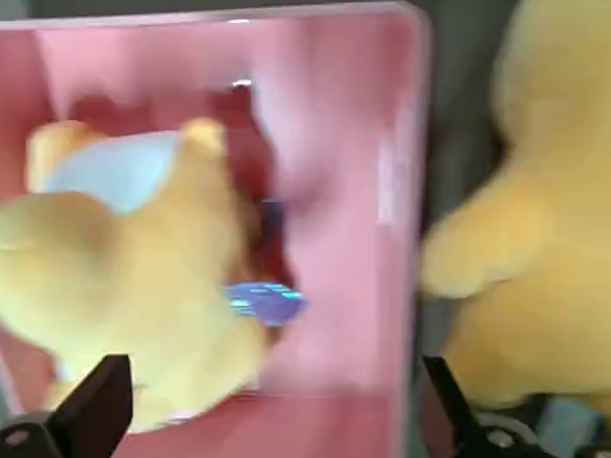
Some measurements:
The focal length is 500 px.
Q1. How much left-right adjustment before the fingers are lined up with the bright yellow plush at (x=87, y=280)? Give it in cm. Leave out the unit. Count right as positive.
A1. -7.5

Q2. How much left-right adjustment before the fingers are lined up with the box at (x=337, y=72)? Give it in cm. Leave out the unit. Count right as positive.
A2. 2.6

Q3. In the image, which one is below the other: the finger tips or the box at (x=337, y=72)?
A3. the finger tips

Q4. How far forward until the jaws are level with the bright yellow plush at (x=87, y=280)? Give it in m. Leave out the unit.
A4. 0.035

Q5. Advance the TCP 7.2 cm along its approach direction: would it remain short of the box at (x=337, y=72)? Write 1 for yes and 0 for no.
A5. 1

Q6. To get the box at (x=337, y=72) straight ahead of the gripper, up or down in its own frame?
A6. up

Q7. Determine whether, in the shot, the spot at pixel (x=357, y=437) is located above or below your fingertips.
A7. below

